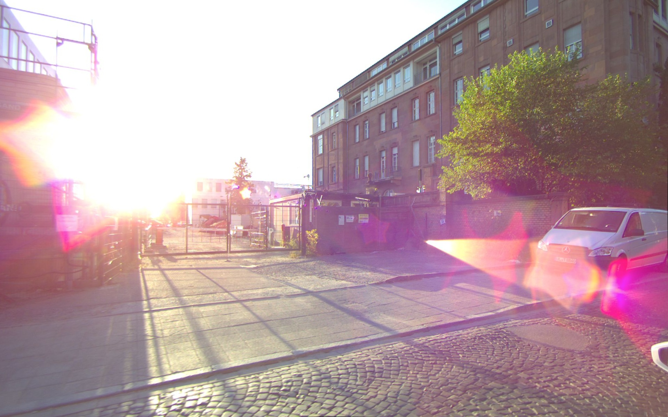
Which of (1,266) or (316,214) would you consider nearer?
(1,266)

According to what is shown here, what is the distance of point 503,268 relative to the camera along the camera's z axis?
10.3 m

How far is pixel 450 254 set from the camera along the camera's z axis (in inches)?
563

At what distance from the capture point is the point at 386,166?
126 feet

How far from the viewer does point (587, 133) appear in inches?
460

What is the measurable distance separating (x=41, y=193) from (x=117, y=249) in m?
2.11

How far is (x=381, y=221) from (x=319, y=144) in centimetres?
3616

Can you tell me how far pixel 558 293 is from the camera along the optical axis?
7.45 metres

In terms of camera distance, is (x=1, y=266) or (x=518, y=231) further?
(x=518, y=231)

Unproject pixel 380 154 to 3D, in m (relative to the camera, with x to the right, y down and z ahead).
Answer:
(5.09, -6.28, 39.74)

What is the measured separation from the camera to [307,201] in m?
17.5

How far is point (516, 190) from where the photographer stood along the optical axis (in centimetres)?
1499

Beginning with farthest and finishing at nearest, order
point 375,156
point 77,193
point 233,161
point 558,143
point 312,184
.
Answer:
point 233,161 → point 312,184 → point 375,156 → point 558,143 → point 77,193

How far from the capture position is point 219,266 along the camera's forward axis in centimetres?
1172

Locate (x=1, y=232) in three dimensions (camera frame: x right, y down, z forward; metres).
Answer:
(-6.55, 0.42, 6.70)

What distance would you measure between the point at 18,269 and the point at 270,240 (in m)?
10.9

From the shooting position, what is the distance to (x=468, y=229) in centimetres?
1523

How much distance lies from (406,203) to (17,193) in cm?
1586

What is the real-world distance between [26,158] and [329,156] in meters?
41.5

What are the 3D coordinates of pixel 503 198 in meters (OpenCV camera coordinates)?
(6.64, -0.47, 13.64)

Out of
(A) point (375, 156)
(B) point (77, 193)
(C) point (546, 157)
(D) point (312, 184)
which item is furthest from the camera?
(D) point (312, 184)

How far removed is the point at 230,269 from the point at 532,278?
876cm

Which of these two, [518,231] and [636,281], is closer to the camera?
[636,281]
